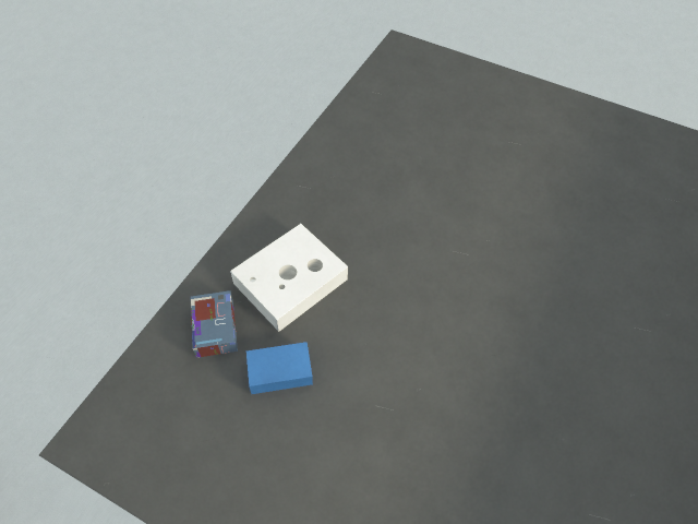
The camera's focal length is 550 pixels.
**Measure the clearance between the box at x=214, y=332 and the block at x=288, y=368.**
approximately 0.02 metres

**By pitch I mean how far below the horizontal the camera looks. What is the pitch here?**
approximately 55°

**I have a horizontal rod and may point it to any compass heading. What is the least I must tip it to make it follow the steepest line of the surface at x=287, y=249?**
approximately 0°

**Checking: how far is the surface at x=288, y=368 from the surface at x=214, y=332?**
approximately 0.13 metres

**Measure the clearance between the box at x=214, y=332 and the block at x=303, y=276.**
approximately 0.02 metres

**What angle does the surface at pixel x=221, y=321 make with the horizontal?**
approximately 0°

